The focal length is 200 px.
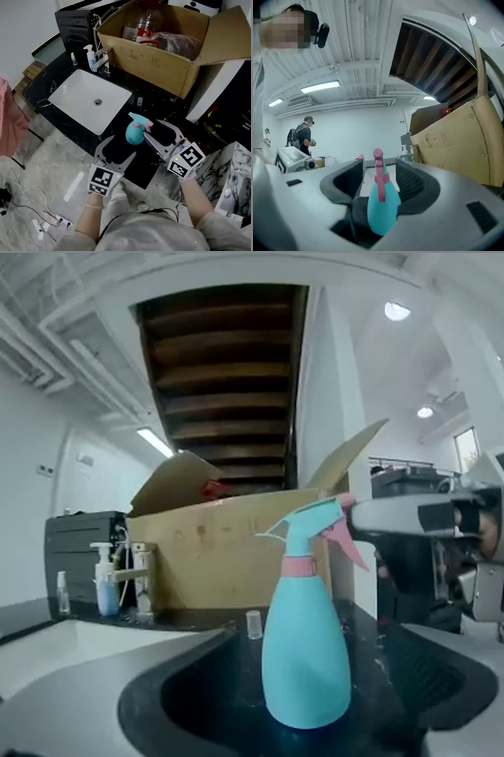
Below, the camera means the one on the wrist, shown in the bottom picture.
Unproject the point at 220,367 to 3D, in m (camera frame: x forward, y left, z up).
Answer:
(1.679, 0.334, 1.205)

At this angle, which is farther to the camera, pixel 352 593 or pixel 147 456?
pixel 147 456

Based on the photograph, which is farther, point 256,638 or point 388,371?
point 388,371

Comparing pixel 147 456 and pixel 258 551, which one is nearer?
pixel 258 551

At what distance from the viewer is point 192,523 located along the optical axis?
48.6 cm

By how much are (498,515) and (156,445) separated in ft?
12.411

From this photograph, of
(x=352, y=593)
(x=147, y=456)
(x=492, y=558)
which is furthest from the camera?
(x=147, y=456)

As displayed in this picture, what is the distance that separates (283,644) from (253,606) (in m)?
0.361

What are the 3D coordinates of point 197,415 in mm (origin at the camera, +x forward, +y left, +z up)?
(1992, 558, 882)

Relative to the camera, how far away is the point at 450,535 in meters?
0.090

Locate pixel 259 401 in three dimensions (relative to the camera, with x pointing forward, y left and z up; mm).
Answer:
(1820, -37, 960)

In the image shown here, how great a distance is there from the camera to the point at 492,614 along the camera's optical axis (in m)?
0.064

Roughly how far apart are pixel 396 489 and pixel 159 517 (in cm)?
94.2

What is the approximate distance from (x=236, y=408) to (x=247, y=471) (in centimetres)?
80.9

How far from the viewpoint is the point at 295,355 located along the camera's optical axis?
1.467 m

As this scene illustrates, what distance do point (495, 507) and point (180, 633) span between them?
500 millimetres

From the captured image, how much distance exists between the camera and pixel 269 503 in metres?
0.454

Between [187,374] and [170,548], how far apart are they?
1.792m

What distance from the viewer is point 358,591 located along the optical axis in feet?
2.014

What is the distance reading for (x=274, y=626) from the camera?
138 millimetres

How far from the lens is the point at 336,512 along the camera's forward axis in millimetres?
150

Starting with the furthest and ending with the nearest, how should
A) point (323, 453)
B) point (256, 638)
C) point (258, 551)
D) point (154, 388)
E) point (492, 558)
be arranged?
point (154, 388), point (323, 453), point (258, 551), point (256, 638), point (492, 558)

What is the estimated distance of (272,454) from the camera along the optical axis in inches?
87.95
